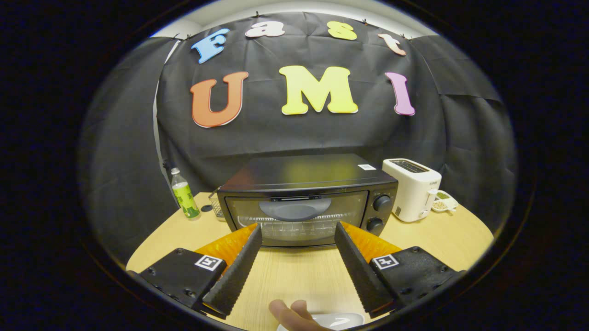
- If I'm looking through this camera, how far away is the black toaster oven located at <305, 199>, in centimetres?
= 22.0
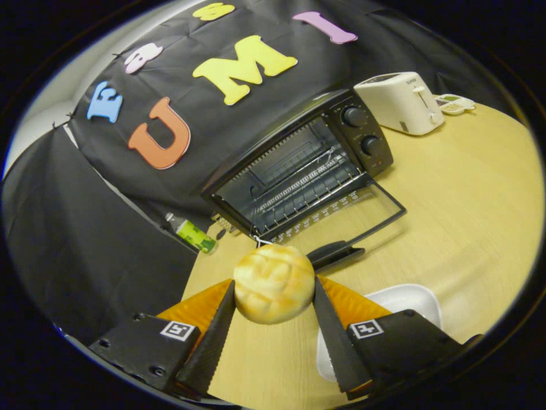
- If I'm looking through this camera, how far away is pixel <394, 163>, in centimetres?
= 31.9
